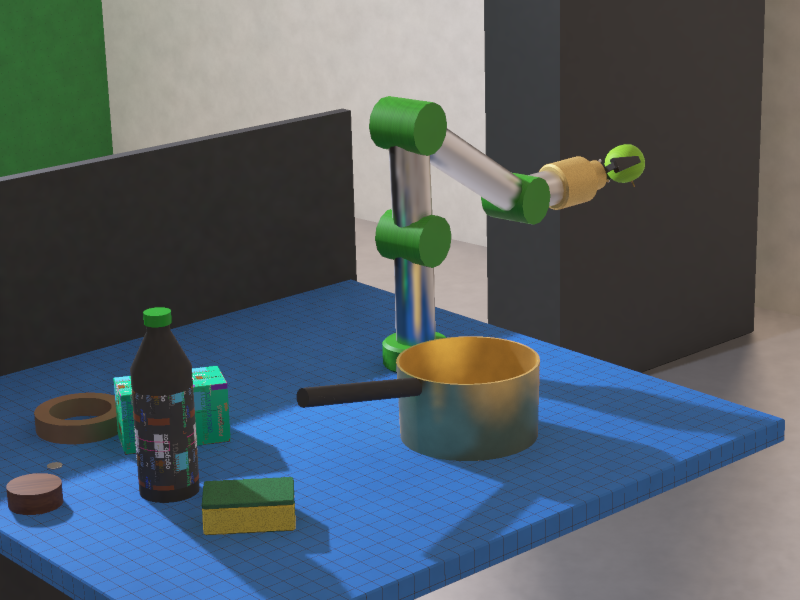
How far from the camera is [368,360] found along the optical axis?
245.7cm

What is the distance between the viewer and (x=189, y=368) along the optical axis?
6.585ft

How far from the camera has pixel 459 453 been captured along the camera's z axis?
6.945 feet

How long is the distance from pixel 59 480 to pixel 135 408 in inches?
4.83

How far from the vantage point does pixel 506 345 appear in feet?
7.322

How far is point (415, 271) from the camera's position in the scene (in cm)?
237.0

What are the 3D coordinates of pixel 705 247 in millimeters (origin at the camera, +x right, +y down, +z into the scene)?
(712, -122, 4273)

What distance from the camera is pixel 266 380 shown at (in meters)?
2.393

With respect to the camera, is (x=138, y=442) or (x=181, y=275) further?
(x=181, y=275)

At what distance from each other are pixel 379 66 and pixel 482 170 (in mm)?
2939

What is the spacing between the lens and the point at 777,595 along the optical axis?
3.153 m

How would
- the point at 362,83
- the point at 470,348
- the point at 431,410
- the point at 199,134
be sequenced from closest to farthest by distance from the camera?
the point at 431,410 < the point at 470,348 < the point at 362,83 < the point at 199,134

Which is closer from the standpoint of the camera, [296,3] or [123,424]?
[123,424]

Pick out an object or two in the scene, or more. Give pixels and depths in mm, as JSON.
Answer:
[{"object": "sponge", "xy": [248, 506], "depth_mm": 1936}, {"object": "pot", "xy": [451, 407], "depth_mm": 2100}]

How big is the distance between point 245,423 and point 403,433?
21.0 centimetres

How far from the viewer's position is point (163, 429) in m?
2.002

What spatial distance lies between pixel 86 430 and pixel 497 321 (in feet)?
6.700

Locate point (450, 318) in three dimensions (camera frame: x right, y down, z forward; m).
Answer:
(0.072, 0.026, 2.617)
